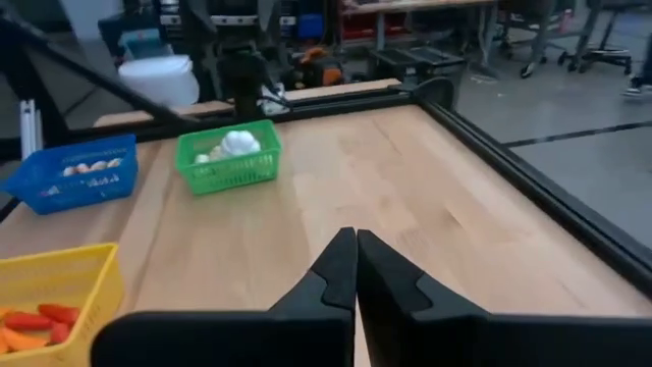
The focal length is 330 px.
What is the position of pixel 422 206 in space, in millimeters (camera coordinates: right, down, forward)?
(127, 28, 440)

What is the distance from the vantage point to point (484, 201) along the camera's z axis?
0.442m

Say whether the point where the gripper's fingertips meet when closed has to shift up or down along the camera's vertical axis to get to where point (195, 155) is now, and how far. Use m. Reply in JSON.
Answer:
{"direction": "up", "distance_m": 0.068}

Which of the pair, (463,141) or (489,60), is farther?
(489,60)

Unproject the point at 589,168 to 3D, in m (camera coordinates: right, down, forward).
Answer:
(1.629, -0.102, 2.025)

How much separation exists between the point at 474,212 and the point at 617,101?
3.363m

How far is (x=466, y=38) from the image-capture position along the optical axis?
3.510 meters

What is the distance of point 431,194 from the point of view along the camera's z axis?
18.19 inches

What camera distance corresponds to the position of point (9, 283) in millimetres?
329

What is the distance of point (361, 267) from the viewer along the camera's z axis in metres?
0.089

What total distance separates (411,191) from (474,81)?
134.29 inches

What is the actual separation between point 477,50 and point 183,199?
12.941 ft

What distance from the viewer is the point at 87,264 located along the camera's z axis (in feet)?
1.093

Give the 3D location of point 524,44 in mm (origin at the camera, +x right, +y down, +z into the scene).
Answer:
(2226, -1588, 3687)

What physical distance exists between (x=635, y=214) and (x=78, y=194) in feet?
7.525

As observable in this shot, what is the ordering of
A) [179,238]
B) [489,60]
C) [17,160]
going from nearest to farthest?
[179,238]
[17,160]
[489,60]

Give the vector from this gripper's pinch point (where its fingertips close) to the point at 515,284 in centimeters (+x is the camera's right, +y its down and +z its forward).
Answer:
(18.1, 8.2, 22.2)

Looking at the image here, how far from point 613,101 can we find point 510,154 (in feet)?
10.519

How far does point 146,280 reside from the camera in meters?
0.364

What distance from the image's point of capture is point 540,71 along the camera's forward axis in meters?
3.482

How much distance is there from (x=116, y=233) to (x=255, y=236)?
19.0cm

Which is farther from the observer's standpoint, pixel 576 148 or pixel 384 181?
pixel 576 148

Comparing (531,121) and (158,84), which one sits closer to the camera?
(158,84)

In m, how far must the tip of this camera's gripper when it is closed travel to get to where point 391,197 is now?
0.361

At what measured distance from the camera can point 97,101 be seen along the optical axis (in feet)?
10.161

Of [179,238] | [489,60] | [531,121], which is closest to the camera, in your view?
[179,238]

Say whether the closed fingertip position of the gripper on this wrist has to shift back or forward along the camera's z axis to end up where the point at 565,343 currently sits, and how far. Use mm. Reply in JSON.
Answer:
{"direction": "back", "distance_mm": 73}
